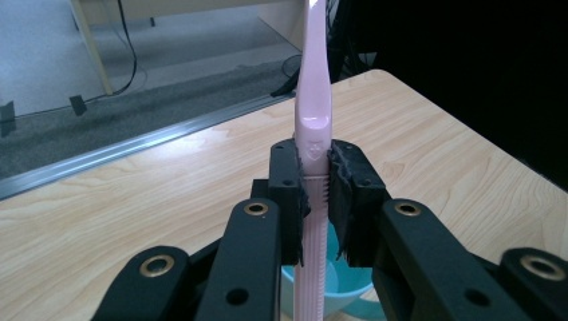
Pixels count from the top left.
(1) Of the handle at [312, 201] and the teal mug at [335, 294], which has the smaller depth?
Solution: the handle
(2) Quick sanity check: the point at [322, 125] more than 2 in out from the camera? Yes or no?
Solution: yes
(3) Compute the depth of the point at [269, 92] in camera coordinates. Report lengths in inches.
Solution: about 62 in
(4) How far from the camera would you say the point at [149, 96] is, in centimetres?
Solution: about 140 cm
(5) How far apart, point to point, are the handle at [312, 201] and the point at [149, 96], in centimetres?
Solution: about 149 cm
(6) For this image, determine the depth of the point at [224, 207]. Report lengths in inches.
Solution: about 12 in
